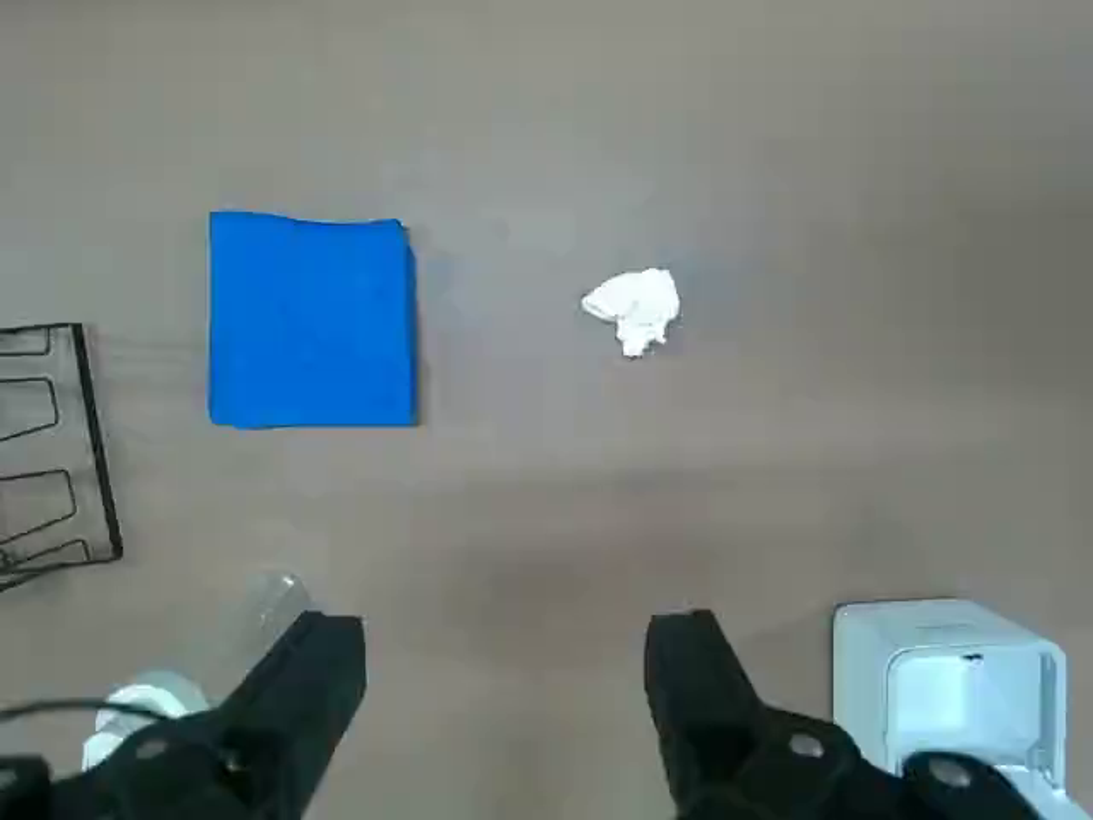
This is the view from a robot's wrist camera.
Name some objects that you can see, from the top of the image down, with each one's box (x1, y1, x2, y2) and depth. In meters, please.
blue folded cloth: [208, 212, 417, 429]; 0.587 m
crumpled white tissue: [581, 268, 680, 357]; 0.613 m
black wire rack: [0, 323, 123, 591]; 0.622 m
clear plastic bottle: [82, 571, 314, 770]; 0.641 m
white plastic container: [833, 600, 1086, 817]; 0.575 m

